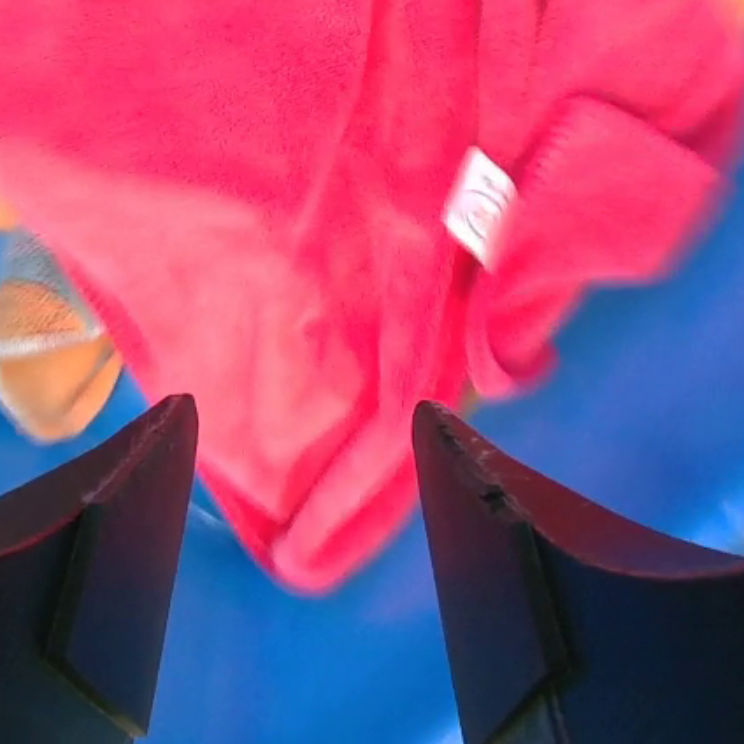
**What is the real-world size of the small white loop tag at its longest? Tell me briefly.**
It's 2.5 cm long.

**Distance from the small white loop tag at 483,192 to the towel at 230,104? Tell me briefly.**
About 7.8 cm, straight-line.

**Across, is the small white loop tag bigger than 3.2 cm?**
No.

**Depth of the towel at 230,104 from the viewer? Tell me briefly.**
Looks like 19.8 cm.

